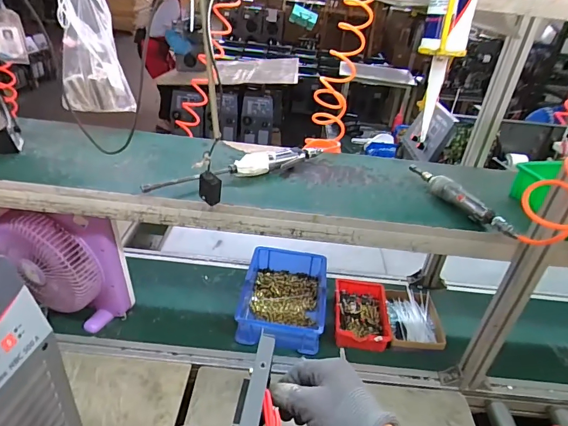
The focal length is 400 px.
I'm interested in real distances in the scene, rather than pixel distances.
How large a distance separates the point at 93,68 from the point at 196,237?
0.575 metres

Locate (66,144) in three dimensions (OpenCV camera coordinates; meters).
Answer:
(-0.475, -0.148, 0.872)

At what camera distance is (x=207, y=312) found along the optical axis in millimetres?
1038

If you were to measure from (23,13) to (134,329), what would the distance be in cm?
103.4

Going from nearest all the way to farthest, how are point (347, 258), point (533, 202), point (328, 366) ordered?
point (328, 366) < point (533, 202) < point (347, 258)

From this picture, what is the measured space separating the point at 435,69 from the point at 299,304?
0.738 m

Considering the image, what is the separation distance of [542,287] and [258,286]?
110.2 cm

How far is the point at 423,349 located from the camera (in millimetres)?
959

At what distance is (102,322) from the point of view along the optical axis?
0.952m

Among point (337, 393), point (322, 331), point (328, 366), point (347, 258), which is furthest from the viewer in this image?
point (347, 258)

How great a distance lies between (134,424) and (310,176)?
23.78 inches

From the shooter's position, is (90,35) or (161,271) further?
(161,271)

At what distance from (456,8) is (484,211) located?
0.414 meters

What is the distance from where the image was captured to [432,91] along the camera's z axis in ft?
1.567

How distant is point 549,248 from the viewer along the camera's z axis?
0.687m

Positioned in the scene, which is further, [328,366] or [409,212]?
[409,212]

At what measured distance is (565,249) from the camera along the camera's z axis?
2.270ft

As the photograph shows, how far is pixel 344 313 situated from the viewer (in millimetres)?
1030

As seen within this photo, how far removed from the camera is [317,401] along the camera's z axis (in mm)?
335

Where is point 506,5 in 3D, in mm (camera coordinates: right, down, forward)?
(273, -255, 487)

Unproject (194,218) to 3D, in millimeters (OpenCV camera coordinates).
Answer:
(-165, 11, 736)

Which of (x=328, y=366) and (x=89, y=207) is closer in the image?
(x=328, y=366)

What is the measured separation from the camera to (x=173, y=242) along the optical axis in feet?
4.141
